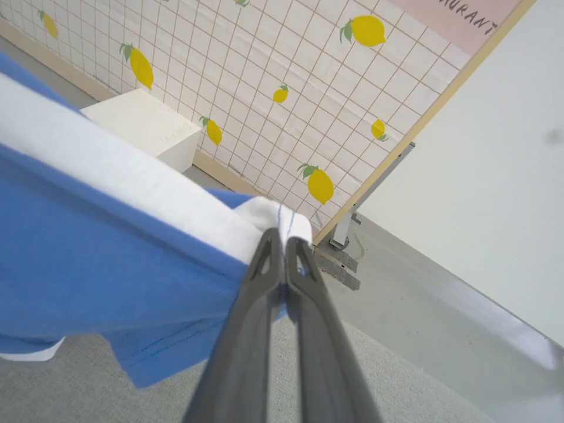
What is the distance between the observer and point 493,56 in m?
0.641

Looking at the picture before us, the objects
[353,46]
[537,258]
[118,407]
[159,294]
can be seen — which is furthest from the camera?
[537,258]

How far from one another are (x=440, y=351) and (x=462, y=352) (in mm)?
88

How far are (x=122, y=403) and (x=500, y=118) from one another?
0.892m

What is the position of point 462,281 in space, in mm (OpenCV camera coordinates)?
(622, 243, 1018)

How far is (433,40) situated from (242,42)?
1.281 feet

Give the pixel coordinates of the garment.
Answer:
(14,234)

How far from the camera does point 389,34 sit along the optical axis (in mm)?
545

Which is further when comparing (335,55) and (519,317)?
(519,317)

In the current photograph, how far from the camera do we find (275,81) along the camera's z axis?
0.672 meters

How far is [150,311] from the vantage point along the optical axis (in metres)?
0.127

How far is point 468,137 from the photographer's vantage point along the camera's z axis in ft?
2.469

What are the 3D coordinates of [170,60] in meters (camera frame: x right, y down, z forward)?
(-0.290, -0.394, 0.740)

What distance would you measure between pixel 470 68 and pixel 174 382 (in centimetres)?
66.2

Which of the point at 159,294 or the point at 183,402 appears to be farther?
the point at 183,402

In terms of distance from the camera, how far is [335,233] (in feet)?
2.951

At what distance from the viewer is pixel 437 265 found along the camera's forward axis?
1017 millimetres

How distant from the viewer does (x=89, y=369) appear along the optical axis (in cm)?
21.3
